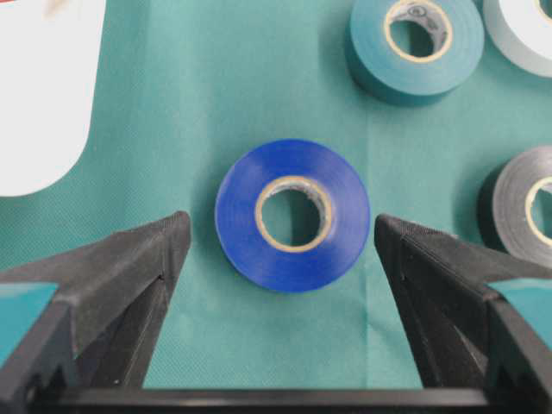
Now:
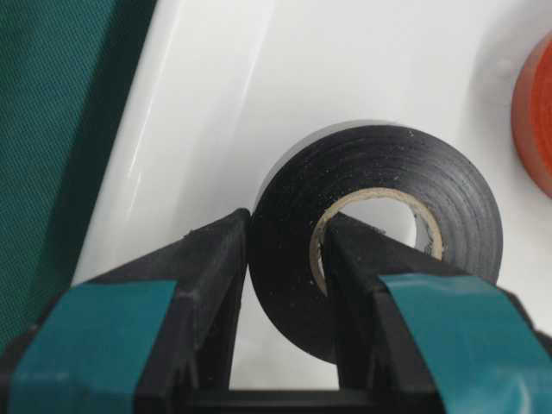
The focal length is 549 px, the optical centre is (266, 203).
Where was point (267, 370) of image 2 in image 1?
out of view
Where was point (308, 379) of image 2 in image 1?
out of view
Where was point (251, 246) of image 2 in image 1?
moved
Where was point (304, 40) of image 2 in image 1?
out of view
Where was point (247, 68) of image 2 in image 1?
out of view
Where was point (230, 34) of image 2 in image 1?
out of view
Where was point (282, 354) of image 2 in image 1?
out of view
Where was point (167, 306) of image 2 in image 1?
on the gripper
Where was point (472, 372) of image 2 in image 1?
on the gripper
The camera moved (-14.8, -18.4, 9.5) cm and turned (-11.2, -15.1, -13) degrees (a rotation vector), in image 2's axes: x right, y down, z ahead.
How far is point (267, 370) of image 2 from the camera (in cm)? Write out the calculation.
In image 1: out of view, so can't triangulate
Estimated depth ≈ 19.9 cm
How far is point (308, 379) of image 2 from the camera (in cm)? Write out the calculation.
In image 1: out of view, so can't triangulate
Estimated depth ≈ 19.7 cm
